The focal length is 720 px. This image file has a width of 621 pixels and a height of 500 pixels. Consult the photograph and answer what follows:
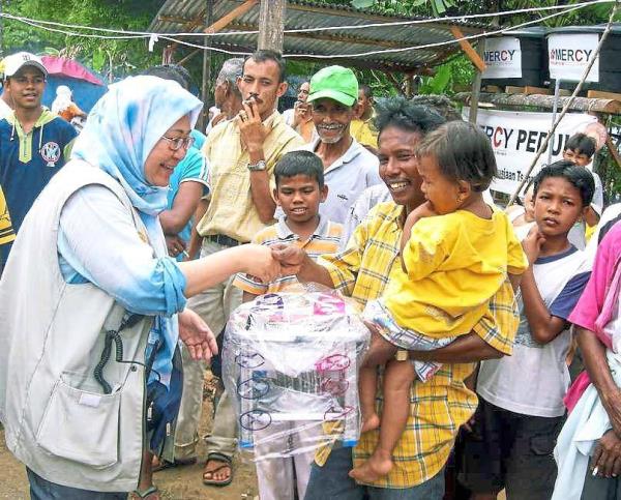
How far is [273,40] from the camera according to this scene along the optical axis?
5266mm

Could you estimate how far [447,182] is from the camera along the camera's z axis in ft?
6.77

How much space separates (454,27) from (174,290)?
21.8 ft

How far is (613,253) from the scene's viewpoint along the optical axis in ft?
7.78

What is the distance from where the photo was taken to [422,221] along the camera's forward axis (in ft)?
6.77

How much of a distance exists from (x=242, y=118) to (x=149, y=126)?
166 cm

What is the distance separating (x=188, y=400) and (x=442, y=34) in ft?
19.3

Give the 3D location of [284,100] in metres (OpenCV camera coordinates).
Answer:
(-0.53, -2.98, 14.34)

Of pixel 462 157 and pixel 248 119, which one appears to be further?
pixel 248 119

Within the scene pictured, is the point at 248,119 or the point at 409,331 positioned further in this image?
the point at 248,119

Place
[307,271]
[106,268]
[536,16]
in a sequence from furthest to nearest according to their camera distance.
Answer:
1. [536,16]
2. [307,271]
3. [106,268]

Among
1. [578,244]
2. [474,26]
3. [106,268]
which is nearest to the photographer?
[106,268]

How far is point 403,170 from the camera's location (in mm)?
2340

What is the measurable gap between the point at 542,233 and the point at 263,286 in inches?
46.2

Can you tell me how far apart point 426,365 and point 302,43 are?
24.9 ft

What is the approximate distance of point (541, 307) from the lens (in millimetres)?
2660

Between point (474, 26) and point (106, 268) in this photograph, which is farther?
point (474, 26)

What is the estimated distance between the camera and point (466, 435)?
116 inches

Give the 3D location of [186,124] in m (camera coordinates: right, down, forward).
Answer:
(-0.39, -0.40, 2.28)

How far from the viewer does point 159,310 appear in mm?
2053

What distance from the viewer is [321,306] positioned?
2.17 meters

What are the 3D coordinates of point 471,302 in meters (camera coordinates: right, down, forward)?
(0.46, 0.15, 2.04)

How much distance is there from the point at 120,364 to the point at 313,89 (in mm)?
2164
